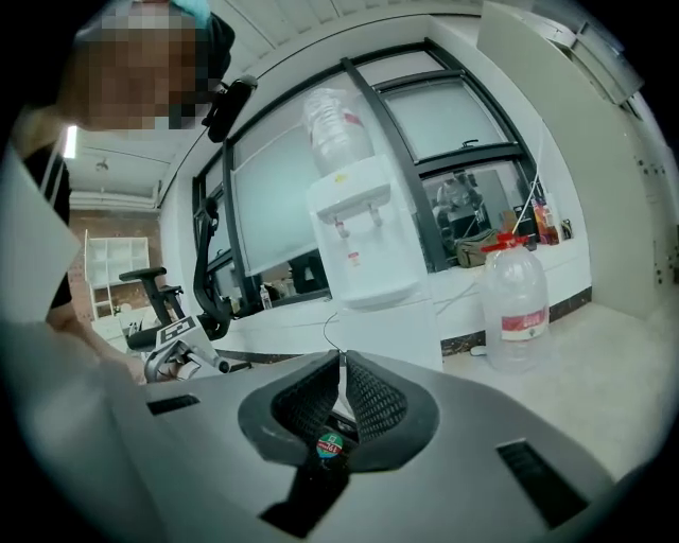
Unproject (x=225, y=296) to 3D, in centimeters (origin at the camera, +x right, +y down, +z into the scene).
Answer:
(-148.8, 28.7, 177.3)

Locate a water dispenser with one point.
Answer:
(357, 228)

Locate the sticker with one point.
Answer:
(334,447)

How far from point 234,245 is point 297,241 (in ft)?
2.481

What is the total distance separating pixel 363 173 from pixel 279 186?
118.1 cm

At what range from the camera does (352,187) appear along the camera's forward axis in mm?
451

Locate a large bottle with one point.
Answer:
(516, 303)

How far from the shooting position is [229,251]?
1552 millimetres

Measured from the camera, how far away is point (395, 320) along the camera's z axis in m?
0.459

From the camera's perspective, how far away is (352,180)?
44.9cm

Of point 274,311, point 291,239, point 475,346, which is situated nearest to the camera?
point 475,346

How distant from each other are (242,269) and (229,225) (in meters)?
0.504

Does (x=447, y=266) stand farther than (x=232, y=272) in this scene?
No

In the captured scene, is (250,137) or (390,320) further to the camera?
(250,137)

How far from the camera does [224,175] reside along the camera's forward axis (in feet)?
4.745

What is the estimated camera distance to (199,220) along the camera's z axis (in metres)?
1.797

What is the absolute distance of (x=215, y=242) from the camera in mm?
1706

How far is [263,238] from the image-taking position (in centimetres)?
142.2

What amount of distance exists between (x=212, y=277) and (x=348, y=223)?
2.263 metres

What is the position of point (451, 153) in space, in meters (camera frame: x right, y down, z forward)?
(0.709, -0.787, 0.779)
